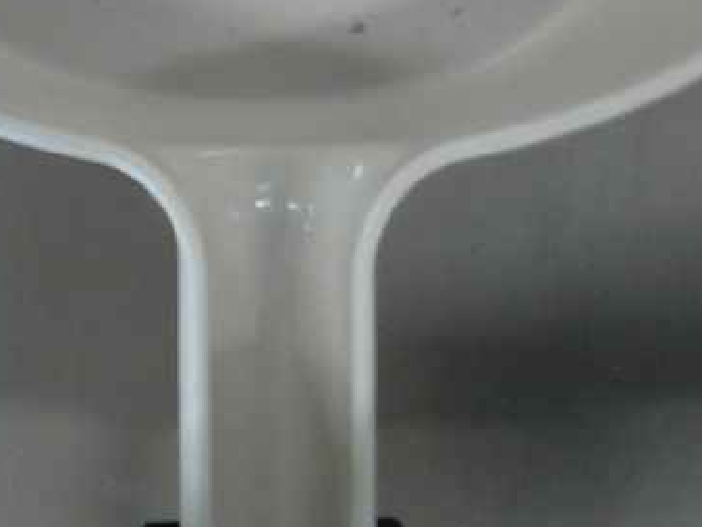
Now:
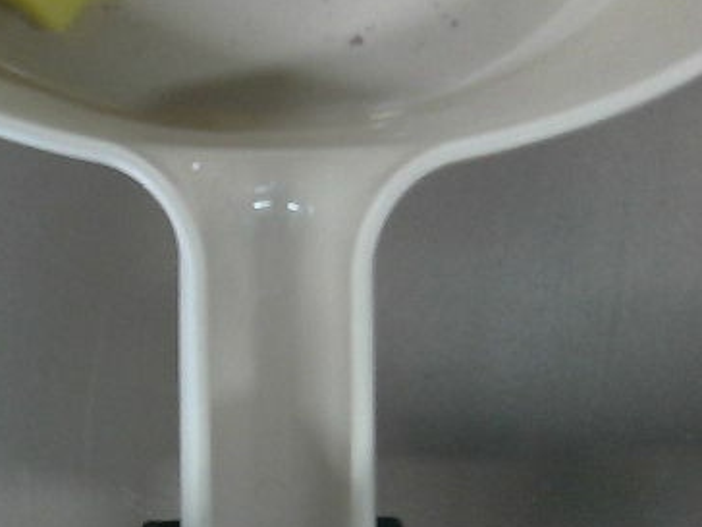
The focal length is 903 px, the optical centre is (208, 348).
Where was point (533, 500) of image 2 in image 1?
[509, 475]
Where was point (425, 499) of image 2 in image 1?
[403, 475]
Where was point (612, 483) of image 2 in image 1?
[586, 457]
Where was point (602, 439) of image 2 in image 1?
[577, 415]
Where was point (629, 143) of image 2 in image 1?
[610, 122]
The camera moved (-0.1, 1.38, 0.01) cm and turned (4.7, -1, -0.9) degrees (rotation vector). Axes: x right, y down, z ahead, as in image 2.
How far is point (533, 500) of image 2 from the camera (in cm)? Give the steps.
In image 1: (509, 475)
Lens distortion: small
Corrected for the turn = (509, 475) rotated by (-4.7, 1, 0.9) degrees = (529, 558)
Shift in y = 558 − 500 = 58 px
Pixels from centre = 558 − 348 = 210 px
Depth = (focal length × move down − pixels from centre × move ahead) ÷ shift = (903 × 1.38 − 210 × 0.01) ÷ 58 = (1246.14 − 2.1) ÷ 58 = 1244.04 ÷ 58 = 21.4 cm
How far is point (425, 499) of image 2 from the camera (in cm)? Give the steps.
In image 1: (403, 475)
Lens distortion: small
Corrected for the turn = (403, 475) rotated by (-4.7, 1, 0.9) degrees = (420, 556)
Shift in y = 556 − 499 = 57 px
Pixels from centre = 556 − 348 = 208 px
Depth = (focal length × move down − pixels from centre × move ahead) ÷ shift = (903 × 1.38 − 208 × 0.01) ÷ 57 = (1246.14 − 2.08) ÷ 57 = 1244.06 ÷ 57 = 21.8 cm
